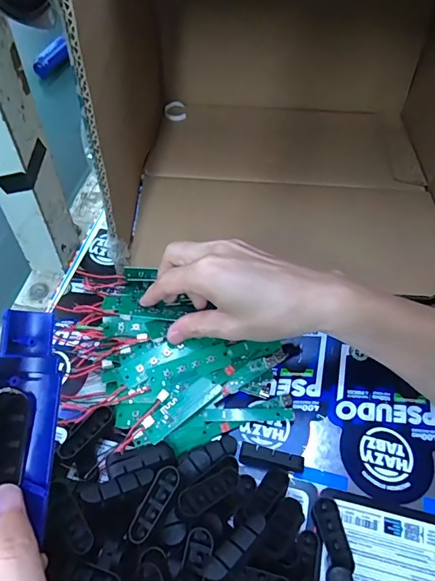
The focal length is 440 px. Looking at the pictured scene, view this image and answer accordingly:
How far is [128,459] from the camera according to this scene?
31.1 cm

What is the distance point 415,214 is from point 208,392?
12.90 inches

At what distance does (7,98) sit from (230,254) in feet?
0.623

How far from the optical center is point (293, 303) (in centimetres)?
30.2

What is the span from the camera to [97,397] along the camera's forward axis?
36.1 centimetres

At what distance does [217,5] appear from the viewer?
518 mm

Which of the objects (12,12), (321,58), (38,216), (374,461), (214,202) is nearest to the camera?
(12,12)

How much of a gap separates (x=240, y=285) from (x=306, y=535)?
179 mm

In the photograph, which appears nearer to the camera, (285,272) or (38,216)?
(285,272)

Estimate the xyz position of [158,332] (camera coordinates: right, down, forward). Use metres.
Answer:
(-0.050, 0.035, 0.366)

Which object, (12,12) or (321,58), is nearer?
(12,12)

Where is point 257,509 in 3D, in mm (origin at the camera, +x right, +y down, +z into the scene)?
(27, 150, 301)

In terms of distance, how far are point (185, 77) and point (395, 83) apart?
28.2cm

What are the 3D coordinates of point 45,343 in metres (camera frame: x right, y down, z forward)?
(-0.087, 0.027, 0.222)

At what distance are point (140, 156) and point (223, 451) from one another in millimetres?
355

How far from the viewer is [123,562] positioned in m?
0.269

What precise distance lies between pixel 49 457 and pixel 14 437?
0.020m

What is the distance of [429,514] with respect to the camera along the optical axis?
1.044 feet

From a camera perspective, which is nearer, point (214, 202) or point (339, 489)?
point (339, 489)

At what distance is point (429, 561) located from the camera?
301 millimetres

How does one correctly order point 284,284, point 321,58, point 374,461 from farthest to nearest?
point 321,58 → point 374,461 → point 284,284

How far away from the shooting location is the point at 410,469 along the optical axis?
33.6cm

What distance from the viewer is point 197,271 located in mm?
313
